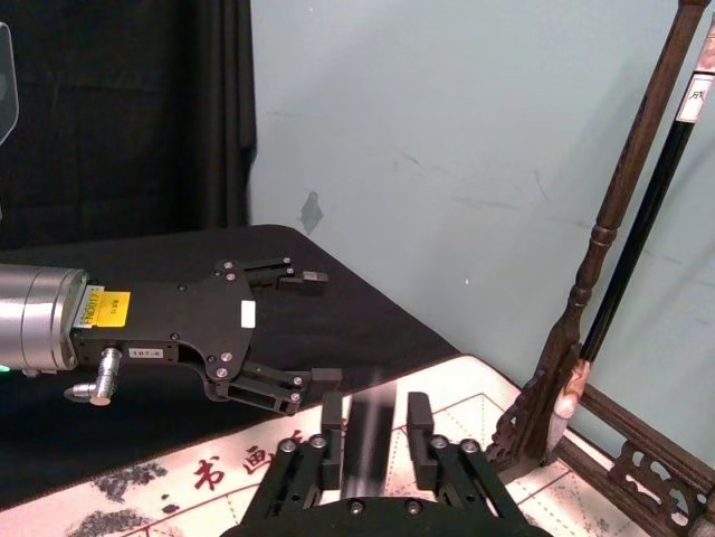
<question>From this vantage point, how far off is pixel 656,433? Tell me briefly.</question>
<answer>Maybe 252 millimeters.</answer>
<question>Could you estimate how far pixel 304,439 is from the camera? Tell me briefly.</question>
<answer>About 358 millimeters from the camera.</answer>
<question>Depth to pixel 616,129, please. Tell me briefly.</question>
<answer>Roughly 344 millimeters from the viewpoint.</answer>
